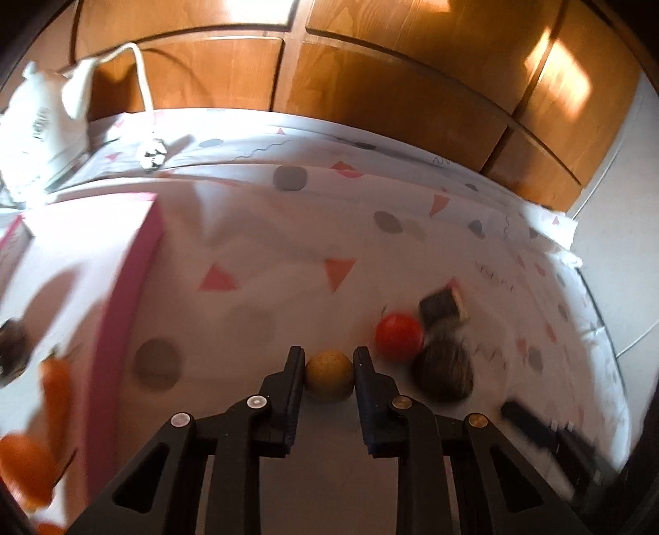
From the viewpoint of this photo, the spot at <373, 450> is 6.5 cm away.
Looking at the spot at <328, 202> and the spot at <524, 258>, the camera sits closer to the spot at <328, 202>.
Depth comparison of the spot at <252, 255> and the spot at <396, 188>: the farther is the spot at <396, 188>.
